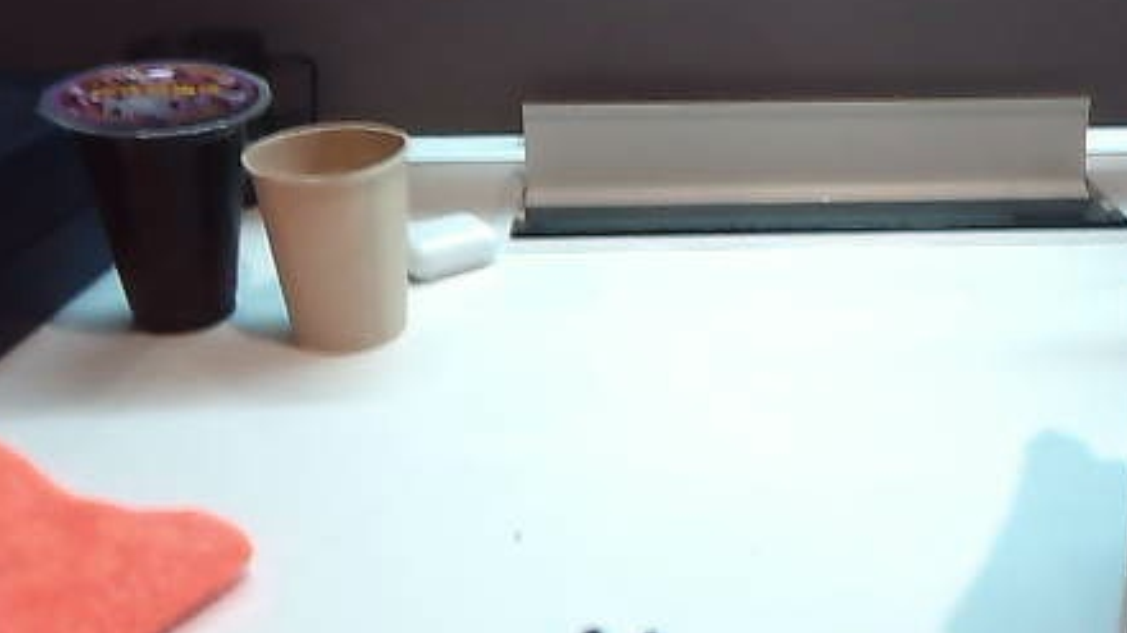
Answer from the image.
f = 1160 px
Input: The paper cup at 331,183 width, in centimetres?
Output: around 6 centimetres
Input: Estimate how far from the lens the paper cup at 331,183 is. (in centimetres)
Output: around 51 centimetres
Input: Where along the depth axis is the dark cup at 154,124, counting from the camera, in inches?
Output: around 20 inches
